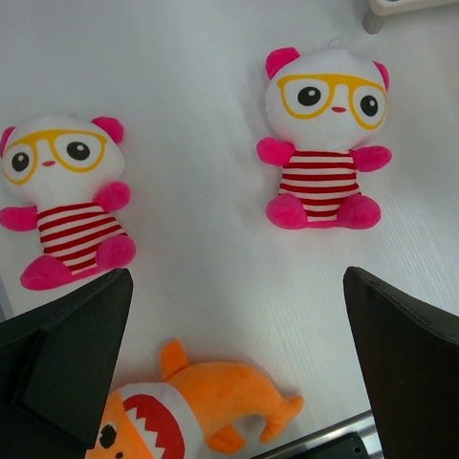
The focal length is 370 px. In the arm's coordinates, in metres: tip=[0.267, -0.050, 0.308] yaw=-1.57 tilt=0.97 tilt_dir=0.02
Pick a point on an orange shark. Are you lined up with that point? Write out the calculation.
Orange shark: pixel (165, 420)
Going straight down, the gripper lands at: (246, 272)
Offset right in the image ≈ -0.076 m
Offset up in the image ≈ -0.140 m
Image right, in the arm's axes = (cos(yaw), sin(yaw)) = (cos(-1.57), sin(-1.57)) = (0.001, -1.000)
Image up, in the arm's axes = (-sin(yaw), cos(yaw)) = (1.000, 0.001)
Move = offset right · image right + offset up · image up = -0.076 · (0.001, -1.000) + (-0.140) · (1.000, 0.001) = (-0.140, 0.076) m
Goal = tip + move = (0.267, -0.050) + (-0.140, 0.076) = (0.127, 0.026) m
Distance to move = √((-0.140)² + 0.076²) = 0.159 m
Lined up (within 0.02 m)? 0.159 ≥ 0.02, so no
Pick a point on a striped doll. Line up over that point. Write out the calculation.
Striped doll: pixel (325, 99)
Going straight down, the gripper lands at: (246, 272)
Offset right in the image ≈ 0.081 m
Offset up in the image ≈ 0.169 m
Image right, in the arm's axes = (cos(yaw), sin(yaw)) = (cos(-1.57), sin(-1.57)) = (0.001, -1.000)
Image up, in the arm's axes = (-sin(yaw), cos(yaw)) = (1.000, 0.001)
Move = offset right · image right + offset up · image up = 0.081 · (0.001, -1.000) + 0.169 · (1.000, 0.001) = (0.169, -0.081) m
Goal = tip + move = (0.267, -0.050) + (0.169, -0.081) = (0.436, -0.131) m
Distance to move = √(0.169² + (-0.081)²) = 0.187 m
Lined up before the move (within 0.02 m)? 0.187 ≥ 0.02, so no
